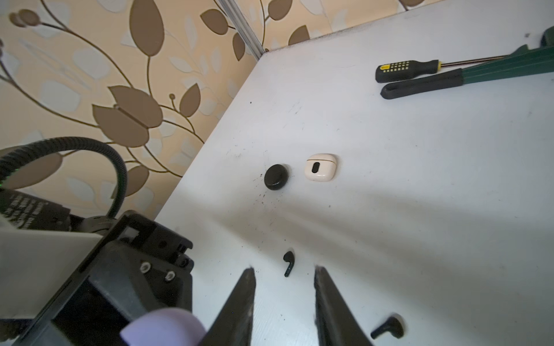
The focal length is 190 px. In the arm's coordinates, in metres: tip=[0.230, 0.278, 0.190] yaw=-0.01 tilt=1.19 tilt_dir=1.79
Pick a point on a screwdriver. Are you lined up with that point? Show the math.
Screwdriver: pixel (404, 70)
Spot straight below the gripper: (362, 306)
Offset right in the image ~ 0.149 m
Offset up in the image ~ 0.297 m
Image right, in the arm's axes = (cos(yaw), sin(yaw)) = (cos(-0.01), sin(-0.01)) = (1.000, -0.010)
Image up, in the arm's axes = (-sin(yaw), cos(yaw)) = (0.010, 1.000)
Move = offset right * image right + offset up * image up = 0.149 * (1.000, -0.010) + 0.297 * (0.010, 1.000) = (0.152, 0.296) m
Goal = tip + move = (0.230, 0.278) + (0.152, 0.296) = (0.382, 0.574) m
Length of the move = sqrt(0.152**2 + 0.296**2) = 0.333 m
Lined up (within 0.02 m)? 0.333 >= 0.02, so no
